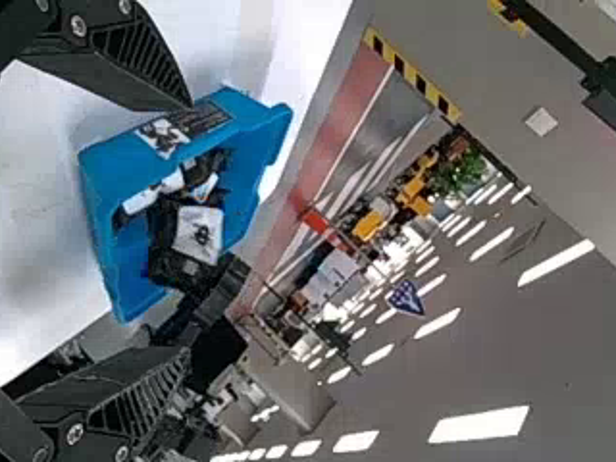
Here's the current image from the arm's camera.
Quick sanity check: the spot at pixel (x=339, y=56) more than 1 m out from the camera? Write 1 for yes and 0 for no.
1
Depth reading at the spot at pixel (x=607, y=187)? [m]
2.07 m
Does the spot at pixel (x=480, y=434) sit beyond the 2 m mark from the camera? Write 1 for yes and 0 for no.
1
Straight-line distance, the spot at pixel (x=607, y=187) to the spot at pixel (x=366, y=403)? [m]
4.86 m
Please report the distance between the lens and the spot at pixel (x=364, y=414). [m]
5.71 m
